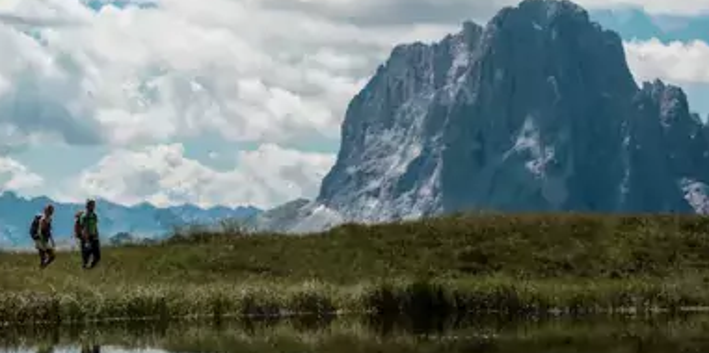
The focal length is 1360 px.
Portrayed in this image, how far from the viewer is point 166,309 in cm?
6045

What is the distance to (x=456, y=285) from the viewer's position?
213 feet

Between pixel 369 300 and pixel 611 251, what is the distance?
70.1 ft

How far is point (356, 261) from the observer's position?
75.0 meters

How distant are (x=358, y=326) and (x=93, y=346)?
12.9 meters

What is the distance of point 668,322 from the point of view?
61.0 metres

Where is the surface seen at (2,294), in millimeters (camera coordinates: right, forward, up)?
(-14988, 57401, -5045)

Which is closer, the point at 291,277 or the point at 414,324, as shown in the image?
the point at 414,324

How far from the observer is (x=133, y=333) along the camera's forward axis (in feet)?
178

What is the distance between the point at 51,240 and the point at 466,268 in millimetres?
22416

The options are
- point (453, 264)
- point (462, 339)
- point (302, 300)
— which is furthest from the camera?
point (453, 264)

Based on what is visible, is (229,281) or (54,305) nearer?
(54,305)

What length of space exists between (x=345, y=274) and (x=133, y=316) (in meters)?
15.9

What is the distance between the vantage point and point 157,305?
60.3 meters

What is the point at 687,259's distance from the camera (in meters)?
78.7

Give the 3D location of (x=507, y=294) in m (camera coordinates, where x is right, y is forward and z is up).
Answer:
(7.21, 64.87, -5.60)

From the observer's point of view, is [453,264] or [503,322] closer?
[503,322]

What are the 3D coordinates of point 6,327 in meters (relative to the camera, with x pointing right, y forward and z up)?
(-14.50, 56.15, -6.33)

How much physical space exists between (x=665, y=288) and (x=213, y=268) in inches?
910

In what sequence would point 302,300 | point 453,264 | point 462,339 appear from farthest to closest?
point 453,264 > point 302,300 > point 462,339

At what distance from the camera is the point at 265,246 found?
3037 inches

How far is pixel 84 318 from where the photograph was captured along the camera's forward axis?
192 feet

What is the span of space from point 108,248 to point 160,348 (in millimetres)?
29346
